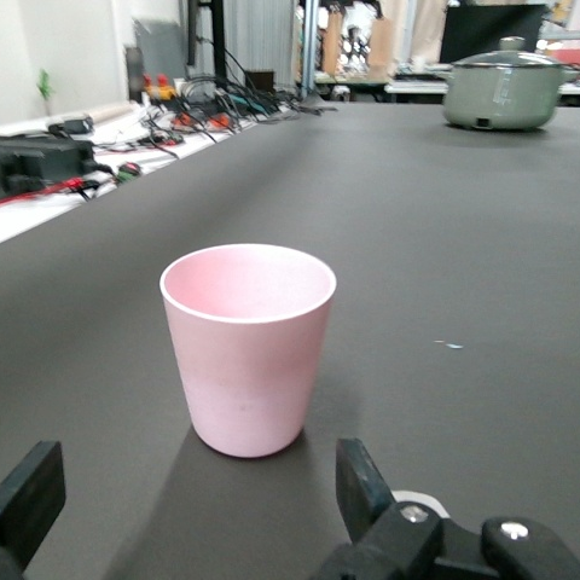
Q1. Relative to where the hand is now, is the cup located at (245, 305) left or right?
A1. Right.

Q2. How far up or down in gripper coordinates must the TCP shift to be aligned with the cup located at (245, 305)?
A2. 5.0 centimetres up.

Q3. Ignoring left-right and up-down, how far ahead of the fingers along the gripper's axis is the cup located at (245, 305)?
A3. 8.0 centimetres.

